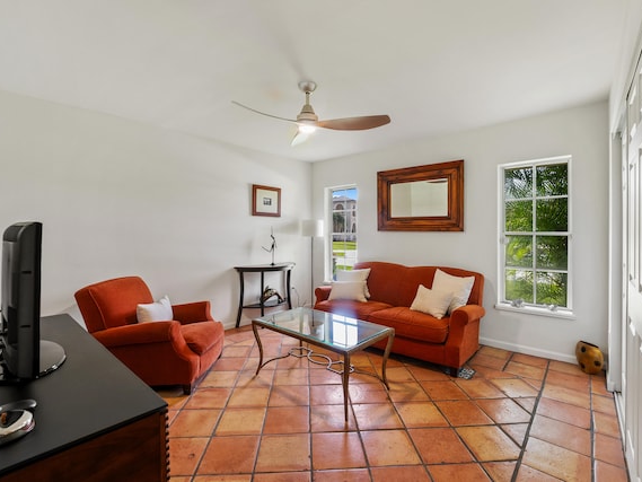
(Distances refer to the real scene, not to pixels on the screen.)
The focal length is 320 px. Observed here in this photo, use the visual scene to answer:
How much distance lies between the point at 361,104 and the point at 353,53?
78 cm

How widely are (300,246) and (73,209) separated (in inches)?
116

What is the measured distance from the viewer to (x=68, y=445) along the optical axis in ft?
2.29

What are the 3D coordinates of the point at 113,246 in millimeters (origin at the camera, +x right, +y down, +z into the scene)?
(-2118, 58, 3242)

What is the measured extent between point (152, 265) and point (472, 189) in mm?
3668

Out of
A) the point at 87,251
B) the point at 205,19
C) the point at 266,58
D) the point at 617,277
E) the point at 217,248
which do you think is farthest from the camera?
the point at 217,248

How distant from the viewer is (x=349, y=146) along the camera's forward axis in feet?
14.1

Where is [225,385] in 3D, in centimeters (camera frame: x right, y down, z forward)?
(-80, 121, 268)

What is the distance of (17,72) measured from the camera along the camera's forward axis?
7.70 ft

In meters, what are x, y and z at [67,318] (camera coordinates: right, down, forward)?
(-1.41, 0.43, 1.76)

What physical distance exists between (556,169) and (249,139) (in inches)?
131

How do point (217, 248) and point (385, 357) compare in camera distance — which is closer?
point (385, 357)

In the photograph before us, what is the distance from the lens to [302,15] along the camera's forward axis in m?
1.76

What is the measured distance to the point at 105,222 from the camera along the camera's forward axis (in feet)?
10.5

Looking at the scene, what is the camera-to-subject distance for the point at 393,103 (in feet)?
9.50

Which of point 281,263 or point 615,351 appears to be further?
point 281,263

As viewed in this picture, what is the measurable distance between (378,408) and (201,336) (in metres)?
1.51

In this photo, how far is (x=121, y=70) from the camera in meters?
2.33

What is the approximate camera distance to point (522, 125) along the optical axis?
332 cm

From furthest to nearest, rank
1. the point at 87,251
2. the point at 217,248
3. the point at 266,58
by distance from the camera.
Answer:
the point at 217,248
the point at 87,251
the point at 266,58

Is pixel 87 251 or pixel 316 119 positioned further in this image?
pixel 87 251

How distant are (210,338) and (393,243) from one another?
8.61 feet

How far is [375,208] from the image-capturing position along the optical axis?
4.55m
